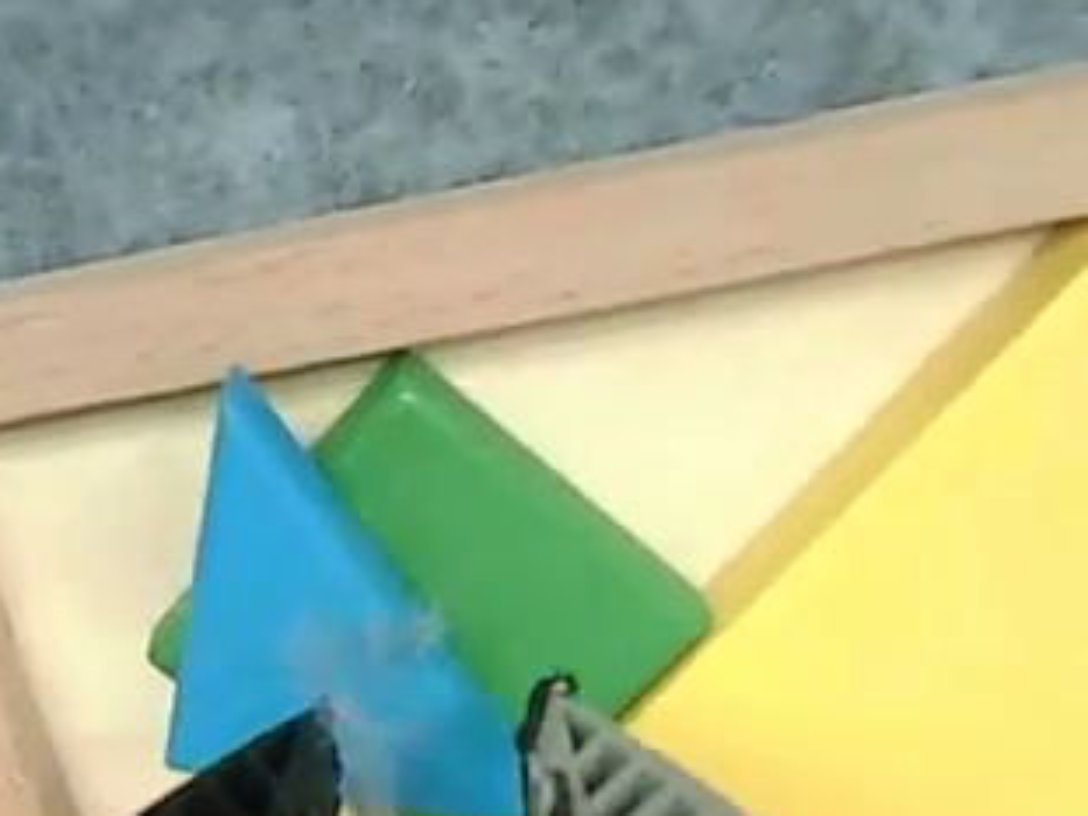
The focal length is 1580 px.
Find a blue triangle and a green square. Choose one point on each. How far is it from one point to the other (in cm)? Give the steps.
Blue triangle: at (302, 614), depth ~ 12.8 cm
Green square: at (544, 586), depth ~ 13.5 cm
Difference across the image ~ 2.0 cm
Depth difference = 13.5 - 12.8 = 0.7 cm
Distance = sqrt(difference across the image**2 + depth difference**2) = sqrt(2.0**2 + 0.7**2) = 2.1 cm
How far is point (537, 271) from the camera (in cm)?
12.4
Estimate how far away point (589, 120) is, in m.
0.128
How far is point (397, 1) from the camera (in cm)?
12.5
